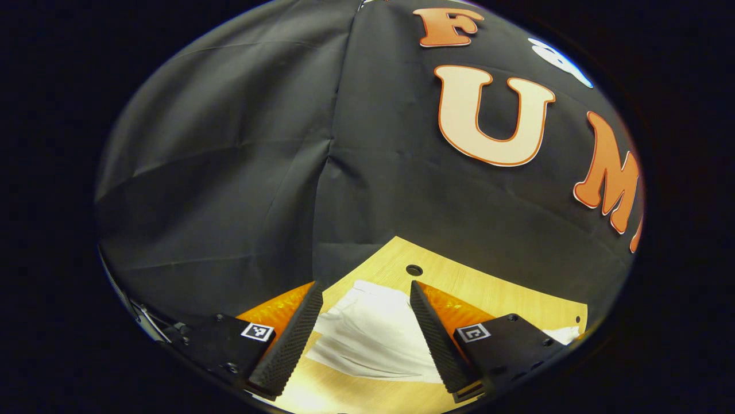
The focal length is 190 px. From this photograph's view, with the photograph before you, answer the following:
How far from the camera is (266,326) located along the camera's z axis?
6.9 cm

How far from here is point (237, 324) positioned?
0.205 ft

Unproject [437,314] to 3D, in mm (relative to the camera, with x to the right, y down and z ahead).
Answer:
(44, 74, 91)

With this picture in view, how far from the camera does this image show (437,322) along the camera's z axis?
83 millimetres

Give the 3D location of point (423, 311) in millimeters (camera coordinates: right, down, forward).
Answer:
(40, 81, 108)

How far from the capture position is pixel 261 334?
6.0cm

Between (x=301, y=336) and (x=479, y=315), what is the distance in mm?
113

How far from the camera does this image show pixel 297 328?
84mm

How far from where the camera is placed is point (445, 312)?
0.092m

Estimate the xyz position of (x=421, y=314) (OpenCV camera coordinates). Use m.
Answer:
(0.040, 0.086, 0.110)

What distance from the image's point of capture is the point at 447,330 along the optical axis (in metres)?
0.074

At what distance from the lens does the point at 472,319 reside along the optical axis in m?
0.078

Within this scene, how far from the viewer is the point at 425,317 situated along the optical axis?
0.102 metres
